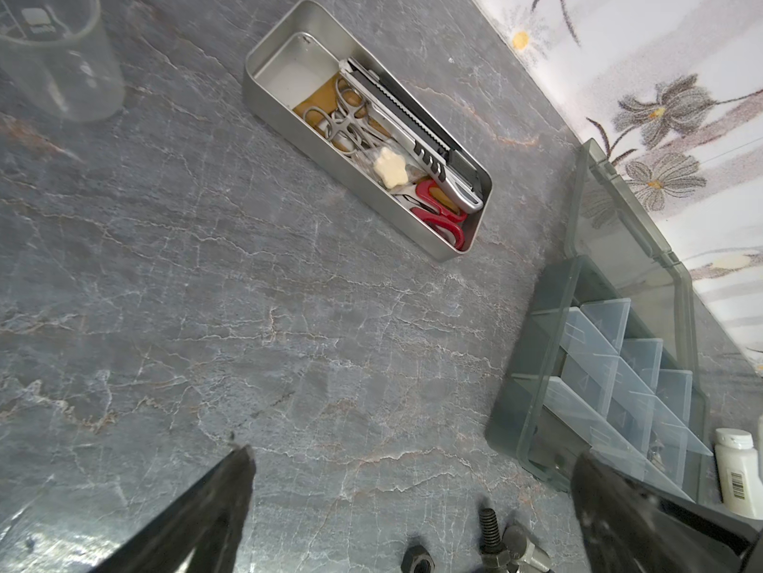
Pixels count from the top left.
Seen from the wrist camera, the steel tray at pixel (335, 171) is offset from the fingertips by 2.1 inches to the left.
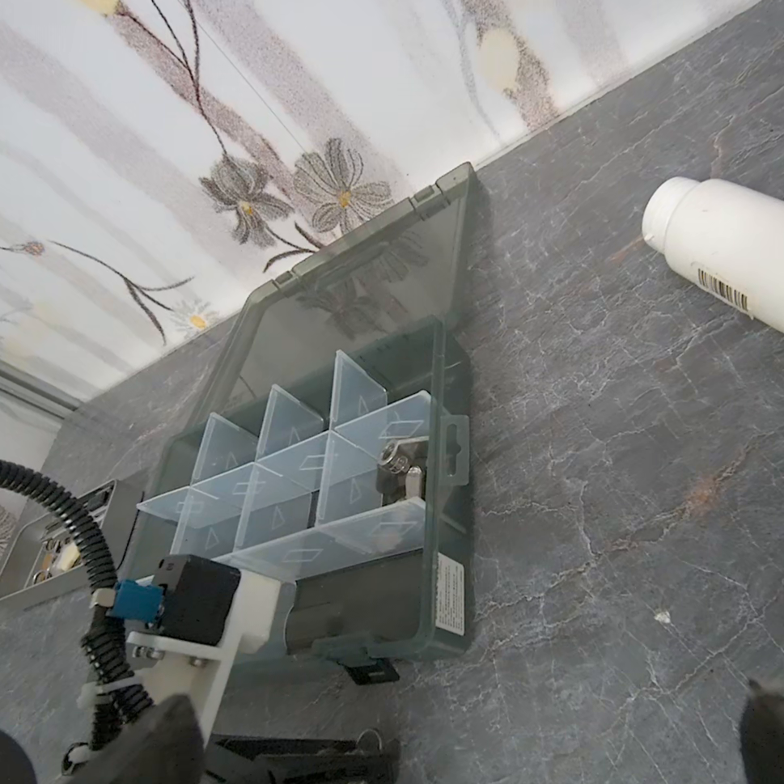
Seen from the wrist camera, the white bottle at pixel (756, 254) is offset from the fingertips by 5.3 inches to the right.
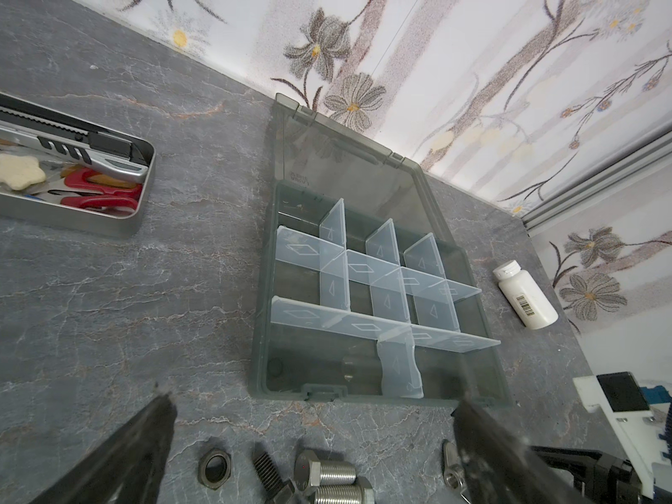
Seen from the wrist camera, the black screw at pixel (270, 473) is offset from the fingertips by 1.2 inches to the left.
